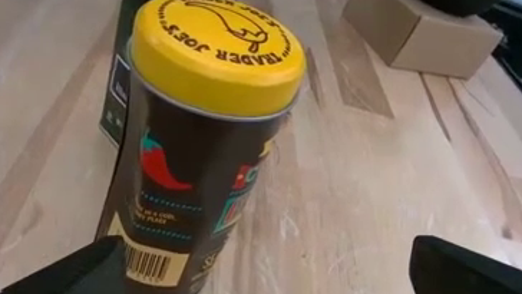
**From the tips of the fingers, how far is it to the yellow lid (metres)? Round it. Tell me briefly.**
It's 0.05 meters.

